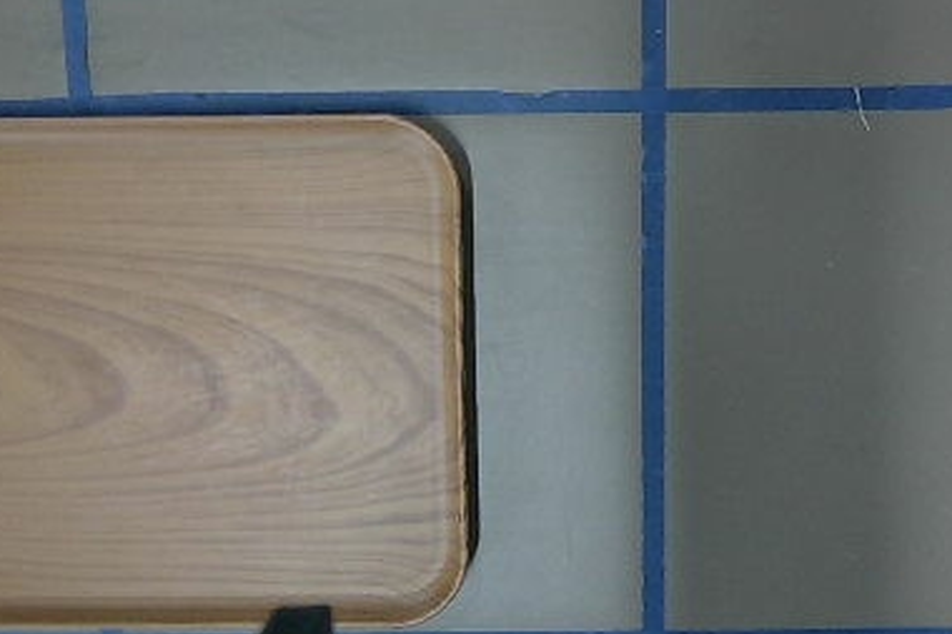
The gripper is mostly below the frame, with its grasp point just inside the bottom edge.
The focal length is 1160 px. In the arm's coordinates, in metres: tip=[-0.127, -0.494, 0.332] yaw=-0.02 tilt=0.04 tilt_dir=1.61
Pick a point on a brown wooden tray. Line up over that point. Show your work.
Brown wooden tray: pixel (124, 372)
Where the gripper would land: (628, 293)
Error right in the image ≈ -0.219 m
Error up in the image ≈ -0.031 m
Image right, in the arm's axes = (cos(yaw), sin(yaw)) = (cos(-0.02), sin(-0.02)) = (1.000, -0.020)
Image up, in the arm's axes = (-sin(yaw), cos(yaw)) = (0.020, 1.000)
Move = error right × image right + error up × image up = -0.219 × (1.000, -0.020) + (-0.031) × (0.020, 1.000) = (-0.220, -0.027) m
Goal = tip + move = (-0.127, -0.494) + (-0.220, -0.027) = (-0.347, -0.521) m
Length of the move = √((-0.220)² + (-0.027)²) = 0.222 m
Lined up to begin with (within 0.02 m)? 0.222 ≥ 0.02, so no
